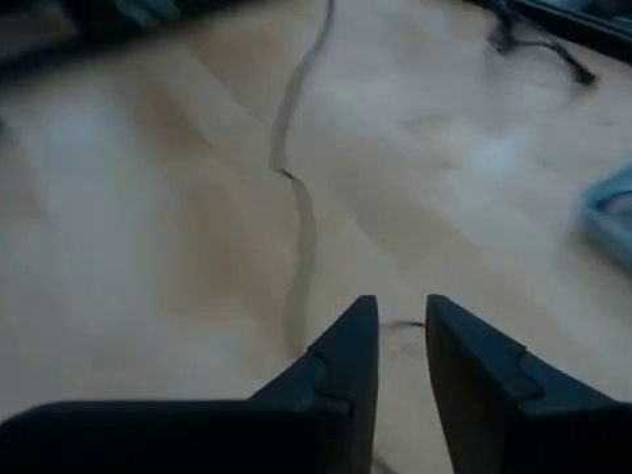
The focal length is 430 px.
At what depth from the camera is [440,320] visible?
87mm

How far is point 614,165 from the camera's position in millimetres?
275

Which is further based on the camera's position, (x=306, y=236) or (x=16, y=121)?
(x=16, y=121)

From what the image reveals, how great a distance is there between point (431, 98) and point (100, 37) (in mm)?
381

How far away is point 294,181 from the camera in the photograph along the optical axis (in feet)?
1.04

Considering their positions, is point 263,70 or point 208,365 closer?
point 208,365

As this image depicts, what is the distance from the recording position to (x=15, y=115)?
0.44 metres

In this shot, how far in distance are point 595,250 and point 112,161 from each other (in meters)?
0.36

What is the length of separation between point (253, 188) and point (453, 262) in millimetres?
152

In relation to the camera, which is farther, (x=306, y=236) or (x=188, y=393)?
(x=306, y=236)

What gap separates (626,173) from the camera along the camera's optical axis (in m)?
0.24

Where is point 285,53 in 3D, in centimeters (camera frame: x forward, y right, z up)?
(45.1, -3.1, 19.1)

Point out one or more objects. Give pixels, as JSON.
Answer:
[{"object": "cable", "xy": [306, 227]}]

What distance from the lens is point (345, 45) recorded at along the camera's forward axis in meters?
0.44

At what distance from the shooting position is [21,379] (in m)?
0.24

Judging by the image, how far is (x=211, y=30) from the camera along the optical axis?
512 millimetres

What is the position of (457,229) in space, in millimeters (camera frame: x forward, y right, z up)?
(261, 89, 5)

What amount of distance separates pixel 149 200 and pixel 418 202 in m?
0.19
